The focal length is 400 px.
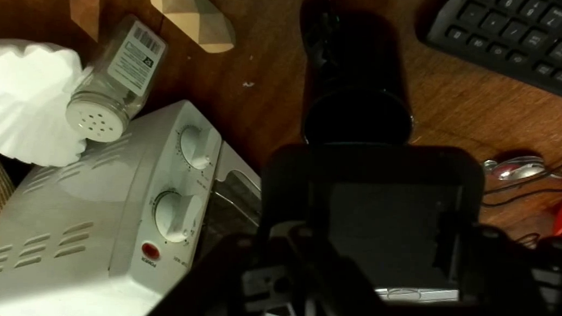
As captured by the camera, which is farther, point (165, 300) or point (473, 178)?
point (473, 178)

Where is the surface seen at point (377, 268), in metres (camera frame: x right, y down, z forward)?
(0.039, 0.044, 0.156)

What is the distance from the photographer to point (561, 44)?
0.298m

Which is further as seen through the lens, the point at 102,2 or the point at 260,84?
the point at 260,84

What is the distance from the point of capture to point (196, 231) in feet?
1.121

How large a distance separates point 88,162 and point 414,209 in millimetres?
333

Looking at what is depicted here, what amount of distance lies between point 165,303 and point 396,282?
9.9cm

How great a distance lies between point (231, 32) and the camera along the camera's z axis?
0.334m

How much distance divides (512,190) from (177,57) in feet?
1.348

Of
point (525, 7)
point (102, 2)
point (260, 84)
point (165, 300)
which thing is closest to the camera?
point (165, 300)

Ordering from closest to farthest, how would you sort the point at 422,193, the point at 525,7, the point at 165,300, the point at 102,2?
the point at 165,300 → the point at 422,193 → the point at 525,7 → the point at 102,2

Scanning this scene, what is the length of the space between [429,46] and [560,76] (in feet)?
0.368

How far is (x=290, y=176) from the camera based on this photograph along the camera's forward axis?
15.5cm

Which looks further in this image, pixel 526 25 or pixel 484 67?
pixel 484 67

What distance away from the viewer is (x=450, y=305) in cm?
9.4

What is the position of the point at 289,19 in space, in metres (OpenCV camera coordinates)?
(0.007, -0.114, 0.333)

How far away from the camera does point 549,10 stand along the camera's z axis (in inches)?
11.08

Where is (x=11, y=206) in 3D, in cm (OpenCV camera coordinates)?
(-27.1, 5.0, 41.5)

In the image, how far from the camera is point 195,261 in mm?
349

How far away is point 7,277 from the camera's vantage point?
0.342m

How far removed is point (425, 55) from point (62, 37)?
0.320m

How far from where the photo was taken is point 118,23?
341 mm

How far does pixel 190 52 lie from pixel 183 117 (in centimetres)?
5.9
